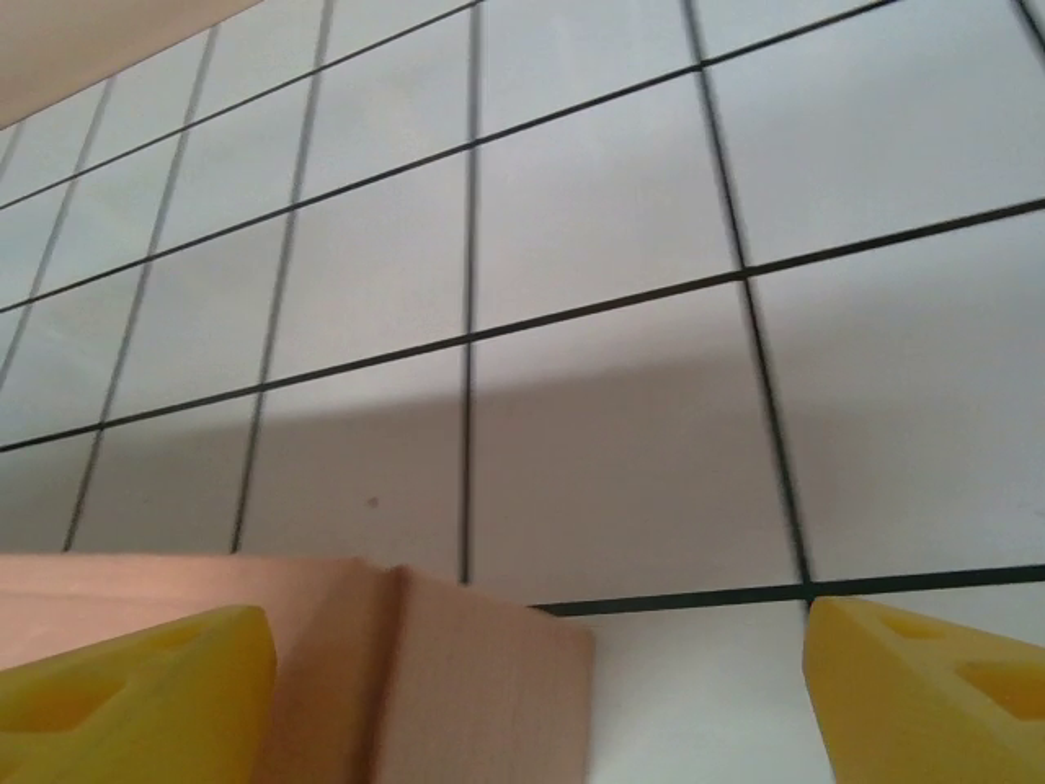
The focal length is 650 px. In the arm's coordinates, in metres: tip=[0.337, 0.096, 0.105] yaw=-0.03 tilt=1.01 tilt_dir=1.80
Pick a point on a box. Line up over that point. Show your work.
Box: pixel (459, 686)
Spot straight below the gripper: (672, 684)
Gap right in the image ~ -0.020 m
Gap up in the image ~ -0.005 m
Image right, in the arm's axes = (cos(yaw), sin(yaw)) = (cos(-0.03), sin(-0.03)) = (1.000, -0.030)
Image up, in the arm's axes = (-sin(yaw), cos(yaw)) = (0.030, 1.000)
Move = gap right * image right + gap up * image up = -0.020 * (1.000, -0.030) + (-0.005) * (0.030, 1.000) = (-0.020, -0.004) m
Target = tip + move = (0.337, 0.096) + (-0.020, -0.004) = (0.317, 0.092) m
Distance to move = sqrt((-0.020)**2 + (-0.004)**2) = 0.02040 m
Lined up already (within 0.02 m)? 0.02040 >= 0.02, so no
